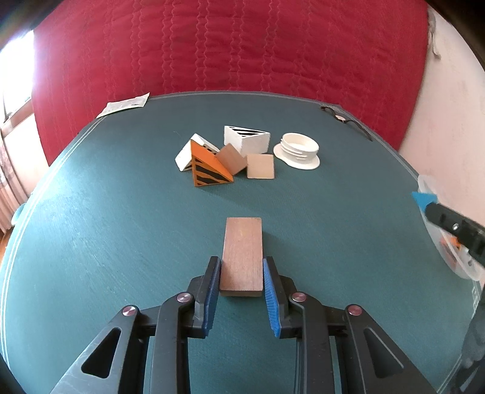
- If a bug swapped left and right in a detector, which object would it wrongly call the right one, the white striped wedge or the paper slip?
- the paper slip
- If a tool must reach the paper slip from the side facing the white striped wedge, is that left or right, from the camera's view?
- right
- Applying a synthetic depth-of-field filter focused right near the lens, which would lose more detail, the white striped wedge or the paper slip?
- the paper slip
- Would the white striped wedge need a longer hook than the paper slip to pull it in to the camera?
- no
